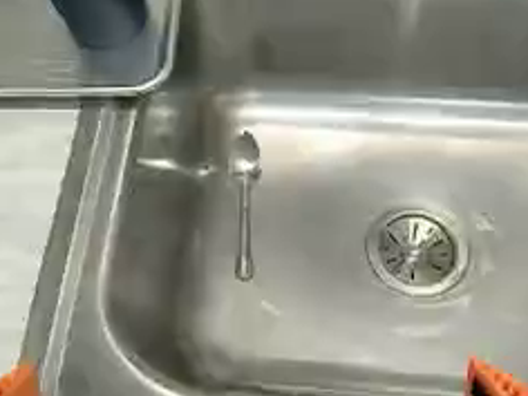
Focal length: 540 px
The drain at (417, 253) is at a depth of 57.9 centimeters.
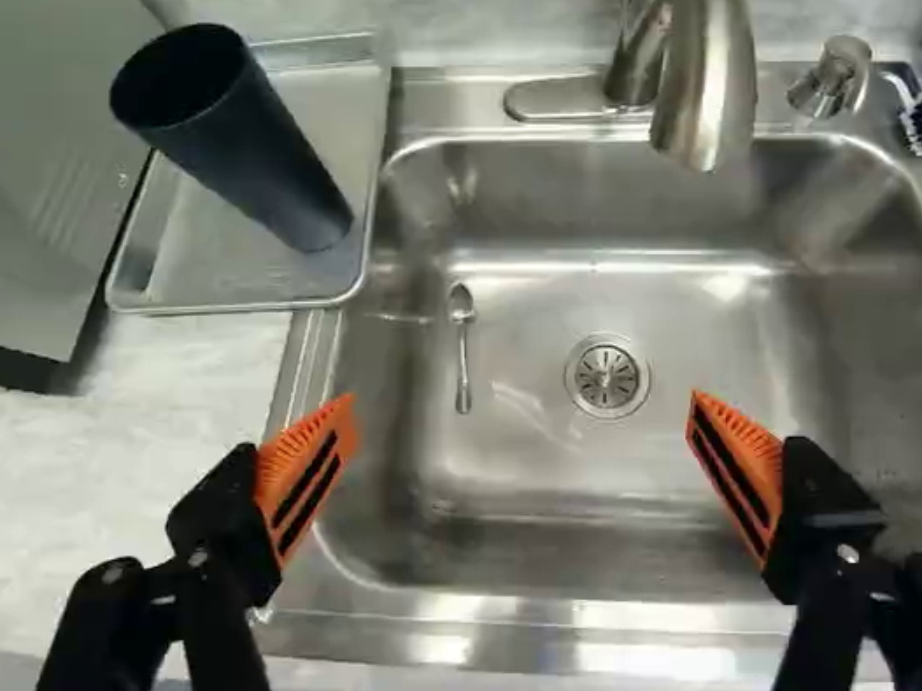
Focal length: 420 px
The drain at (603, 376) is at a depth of 54.9 centimeters.
